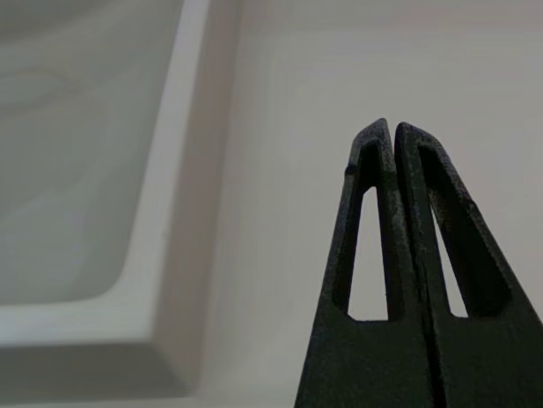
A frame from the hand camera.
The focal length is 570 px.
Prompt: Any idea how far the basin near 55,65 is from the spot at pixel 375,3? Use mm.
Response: approximately 249 millimetres

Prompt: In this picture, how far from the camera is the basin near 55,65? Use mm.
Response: approximately 453 millimetres

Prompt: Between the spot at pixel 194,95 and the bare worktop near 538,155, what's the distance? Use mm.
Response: approximately 189 millimetres

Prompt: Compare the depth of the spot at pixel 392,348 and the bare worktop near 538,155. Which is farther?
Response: the bare worktop near 538,155

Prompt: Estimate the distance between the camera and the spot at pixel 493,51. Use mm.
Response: approximately 344 millimetres

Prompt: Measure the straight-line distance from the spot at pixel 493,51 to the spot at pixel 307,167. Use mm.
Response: approximately 149 millimetres

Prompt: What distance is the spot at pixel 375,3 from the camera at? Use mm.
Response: approximately 382 millimetres

